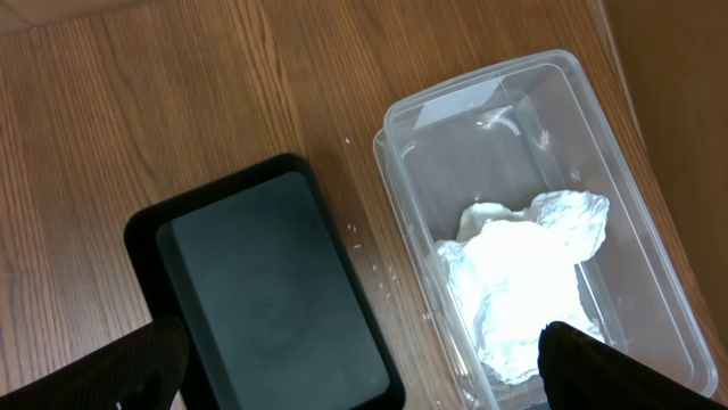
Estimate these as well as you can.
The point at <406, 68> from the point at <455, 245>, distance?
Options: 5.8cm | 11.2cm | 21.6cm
21.6cm
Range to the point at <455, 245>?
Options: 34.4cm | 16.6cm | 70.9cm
34.4cm
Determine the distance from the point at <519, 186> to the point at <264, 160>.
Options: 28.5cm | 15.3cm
28.5cm
